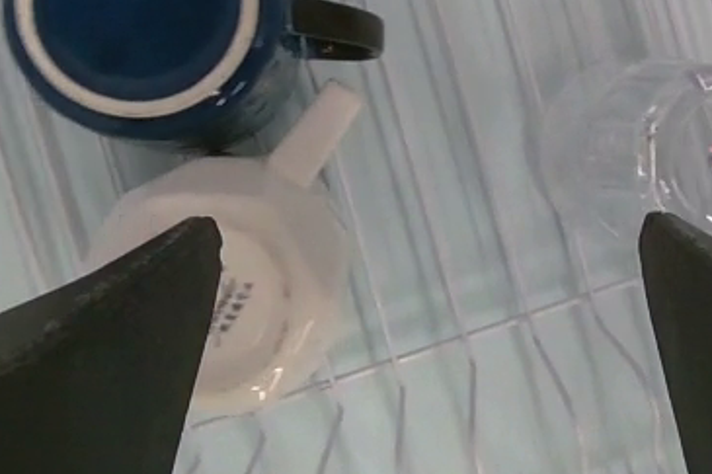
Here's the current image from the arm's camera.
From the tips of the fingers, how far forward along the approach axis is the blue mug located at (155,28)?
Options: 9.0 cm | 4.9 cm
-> 9.0 cm
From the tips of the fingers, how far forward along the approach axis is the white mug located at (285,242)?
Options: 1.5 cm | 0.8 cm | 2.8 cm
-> 2.8 cm
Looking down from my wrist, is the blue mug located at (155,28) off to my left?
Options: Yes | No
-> Yes
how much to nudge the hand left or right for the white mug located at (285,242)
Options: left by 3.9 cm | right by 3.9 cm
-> left by 3.9 cm
